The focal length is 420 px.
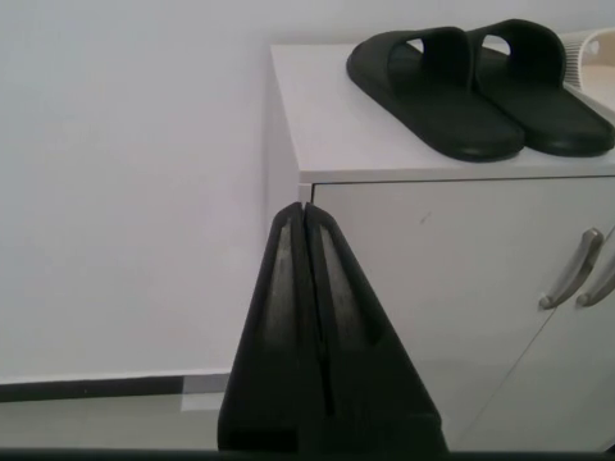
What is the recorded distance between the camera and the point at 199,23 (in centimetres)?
42.4

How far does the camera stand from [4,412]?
754 millimetres

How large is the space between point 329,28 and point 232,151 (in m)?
0.178

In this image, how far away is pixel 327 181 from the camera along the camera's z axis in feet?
0.786

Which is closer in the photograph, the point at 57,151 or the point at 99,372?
the point at 57,151

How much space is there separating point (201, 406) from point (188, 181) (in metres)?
0.517

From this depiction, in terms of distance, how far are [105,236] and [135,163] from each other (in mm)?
131

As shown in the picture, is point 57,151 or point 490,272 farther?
point 57,151

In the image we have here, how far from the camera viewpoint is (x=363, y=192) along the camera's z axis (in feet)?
0.821

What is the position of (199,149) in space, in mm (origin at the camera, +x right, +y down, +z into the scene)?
(-136, -101, 506)

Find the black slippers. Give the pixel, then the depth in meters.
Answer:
(482, 90), 0.325 meters

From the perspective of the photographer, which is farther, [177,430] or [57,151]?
[177,430]

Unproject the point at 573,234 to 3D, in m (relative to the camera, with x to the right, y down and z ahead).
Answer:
(0.191, 0.003, 0.317)

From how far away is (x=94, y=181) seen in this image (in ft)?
1.668

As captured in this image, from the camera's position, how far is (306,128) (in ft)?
0.895

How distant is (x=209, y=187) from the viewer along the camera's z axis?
541 mm

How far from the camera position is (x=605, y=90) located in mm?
357

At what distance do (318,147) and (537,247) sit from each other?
185 millimetres
